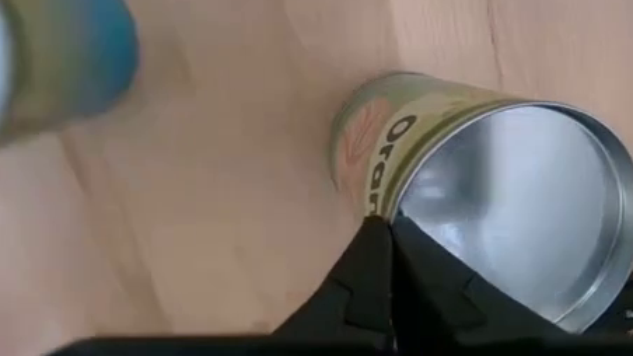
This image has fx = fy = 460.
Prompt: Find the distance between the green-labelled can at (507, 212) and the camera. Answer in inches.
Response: Roughly 5.0 in

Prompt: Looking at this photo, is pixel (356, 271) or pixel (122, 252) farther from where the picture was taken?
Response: Pixel (122, 252)

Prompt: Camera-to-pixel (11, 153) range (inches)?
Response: Roughly 8.1 in

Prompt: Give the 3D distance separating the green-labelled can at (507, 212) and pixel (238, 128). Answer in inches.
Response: Roughly 5.0 in

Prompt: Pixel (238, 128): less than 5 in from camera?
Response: No

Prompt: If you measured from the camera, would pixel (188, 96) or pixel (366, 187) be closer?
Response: Pixel (366, 187)

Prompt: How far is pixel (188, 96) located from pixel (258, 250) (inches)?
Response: Roughly 3.1 in

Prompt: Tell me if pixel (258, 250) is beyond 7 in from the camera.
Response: Yes

